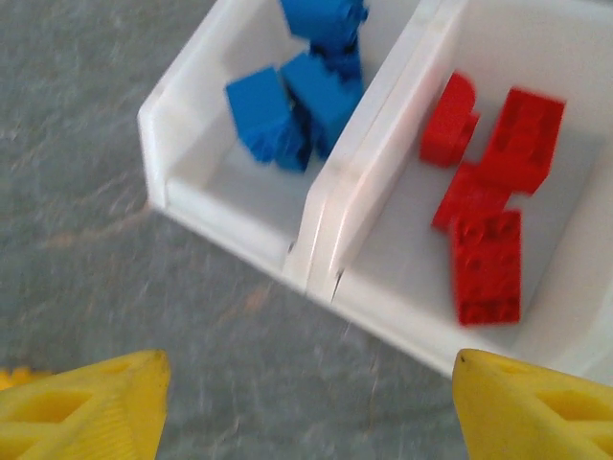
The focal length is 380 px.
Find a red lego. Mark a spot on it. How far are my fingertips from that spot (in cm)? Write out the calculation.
Where the fingertips would meet: at (311, 367), depth ~ 9.3 cm
Red lego: at (450, 128), depth ~ 21.2 cm
Forward = object depth - fingertip depth = 21.2 - 9.3 = 11.9 cm
Right of the fingertips ~ 7.9 cm
Down from the fingertips ~ -9.1 cm
Straight-line distance = sqrt(forward**2 + right**2 + down**2) = sqrt(11.9**2 + 7.9**2 + (-9.1)**2) = 16.9 cm
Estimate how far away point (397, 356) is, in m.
0.217
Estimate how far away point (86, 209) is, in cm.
29.0
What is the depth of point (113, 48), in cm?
33.5
